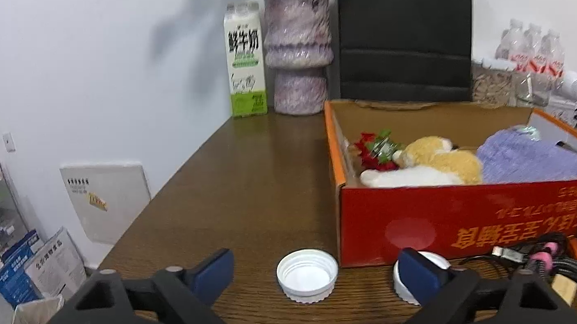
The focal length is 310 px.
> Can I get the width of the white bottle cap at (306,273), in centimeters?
Something like 4.1 centimeters.
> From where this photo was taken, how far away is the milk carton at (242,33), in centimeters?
Looks like 53.9 centimeters.
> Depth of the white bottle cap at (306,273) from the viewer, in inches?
Depth: 8.0 inches.
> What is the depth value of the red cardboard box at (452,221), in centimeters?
Looks like 20.2 centimeters.
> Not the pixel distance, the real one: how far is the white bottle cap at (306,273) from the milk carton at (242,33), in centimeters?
It comes to 50.2 centimeters.
